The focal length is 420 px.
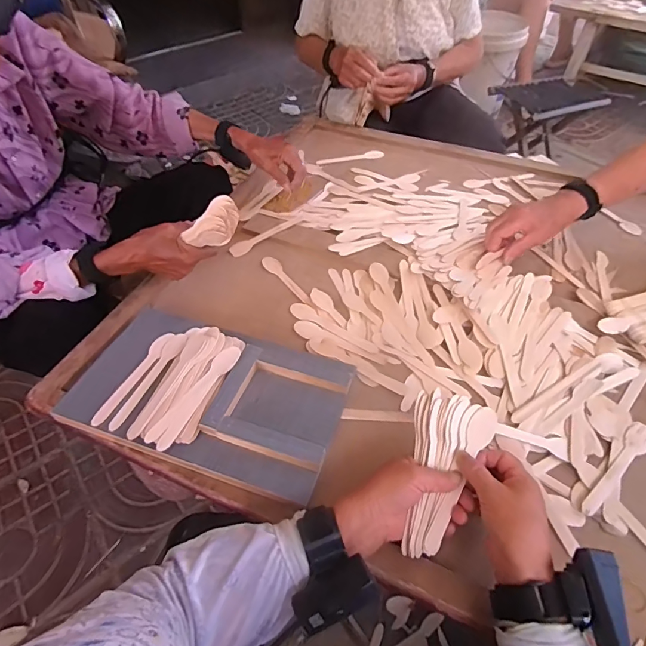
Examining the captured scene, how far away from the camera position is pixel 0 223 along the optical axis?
0.79m

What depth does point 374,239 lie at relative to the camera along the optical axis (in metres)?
0.74

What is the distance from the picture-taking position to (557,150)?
170.9 cm

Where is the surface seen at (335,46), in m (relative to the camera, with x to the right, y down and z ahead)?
(0.029, -0.665, 1.019)

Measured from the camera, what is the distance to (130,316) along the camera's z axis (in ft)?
2.08

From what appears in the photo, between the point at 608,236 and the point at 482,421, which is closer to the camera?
the point at 482,421

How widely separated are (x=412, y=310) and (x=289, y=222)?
294 mm

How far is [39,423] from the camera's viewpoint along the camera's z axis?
1006mm

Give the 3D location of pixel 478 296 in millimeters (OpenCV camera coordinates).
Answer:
(233, -40, 635)

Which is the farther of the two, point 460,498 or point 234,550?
point 460,498

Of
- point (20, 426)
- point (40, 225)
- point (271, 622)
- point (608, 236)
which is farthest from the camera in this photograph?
point (20, 426)

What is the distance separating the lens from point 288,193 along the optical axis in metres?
0.83

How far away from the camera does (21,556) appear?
82.0 cm

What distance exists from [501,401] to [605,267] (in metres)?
0.34

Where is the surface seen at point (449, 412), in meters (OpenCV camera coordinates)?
(0.133, 0.095, 0.447)

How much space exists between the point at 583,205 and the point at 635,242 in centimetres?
16.8

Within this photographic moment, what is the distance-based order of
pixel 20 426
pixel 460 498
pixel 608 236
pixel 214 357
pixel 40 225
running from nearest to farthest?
1. pixel 460 498
2. pixel 214 357
3. pixel 608 236
4. pixel 40 225
5. pixel 20 426

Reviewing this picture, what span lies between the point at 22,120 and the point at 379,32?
0.80 m

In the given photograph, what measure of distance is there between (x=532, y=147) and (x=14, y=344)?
5.657 ft

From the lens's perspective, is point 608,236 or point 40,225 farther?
point 40,225

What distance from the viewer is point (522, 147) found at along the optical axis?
1.57 m

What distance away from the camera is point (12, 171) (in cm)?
73.6

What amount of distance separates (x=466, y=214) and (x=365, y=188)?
0.21m
